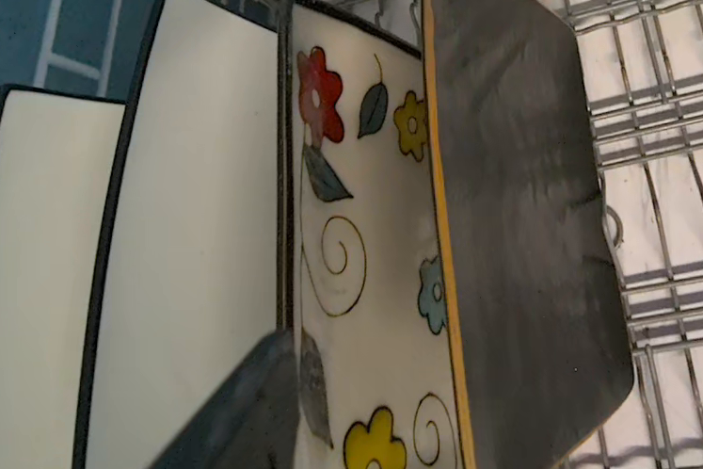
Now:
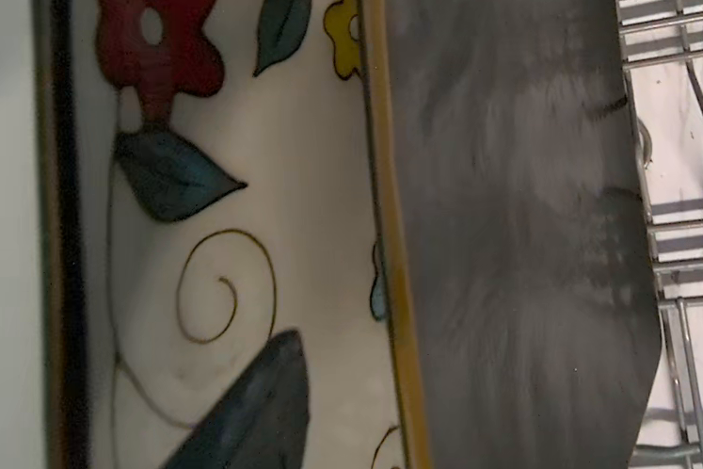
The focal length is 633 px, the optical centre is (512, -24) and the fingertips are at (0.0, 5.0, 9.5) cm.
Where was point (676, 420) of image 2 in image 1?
[651, 454]
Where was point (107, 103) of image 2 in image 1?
[301, 128]
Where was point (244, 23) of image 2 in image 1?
[353, 107]
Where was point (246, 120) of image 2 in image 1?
[353, 160]
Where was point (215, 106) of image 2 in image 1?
[340, 149]
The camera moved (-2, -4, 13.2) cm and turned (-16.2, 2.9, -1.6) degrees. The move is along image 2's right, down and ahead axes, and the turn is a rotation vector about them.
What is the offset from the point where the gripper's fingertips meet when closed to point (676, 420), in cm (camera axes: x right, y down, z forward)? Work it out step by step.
Match in image 1: (651, 454)
Lens distortion: small
Without the rotation = (651, 454) rotated by (16.2, -2.9, 1.6) degrees = (591, 217)
Shift in y = 217 - 420 = -203 px
Pixels from centre = 217 - (-24) = 241 px
Depth = (focal length · move down - pixels from centre · move ahead) / shift = (633 · (-4) - 241 · 13.2) / (-203) = (-2532 - 3181.2) / (-203) = -5713.2 / (-203) = 28.1 cm
Right of the camera ≈ 7.3 cm
Down from the camera ≈ 18.4 cm
Offset = (right, down, depth) - fingertips = (7.3, 18.4, 28.1) - (0.0, 5.0, 9.5) = (7.3, 13.4, 18.6) cm
Between the fingers? no
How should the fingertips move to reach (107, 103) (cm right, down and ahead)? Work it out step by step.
Match in image 1: (301, 128)
Lens distortion: small
Without the rotation = (301, 128) rotated by (16.2, -2.9, 1.6) degrees = (269, -59)
Shift in x = 269 - 107 = 162 px
Pixels from centre = 269 - 512 = -243 px
Depth = (focal length · move right - pixels from centre · move ahead) / shift = (633 · (-2) - (-243) · 13.2) / 162 = (-1266 - (-3207.6)) / 162 = 1941.6 / 162 = 12.0 cm
Right of the camera ≈ -7.7 cm
Down from the camera ≈ 2.2 cm
Offset = (right, down, depth) - fingertips = (-7.7, 2.2, 12.0) - (0.0, 5.0, 9.5) = (-7.7, -2.8, 2.5) cm
Between the fingers? no
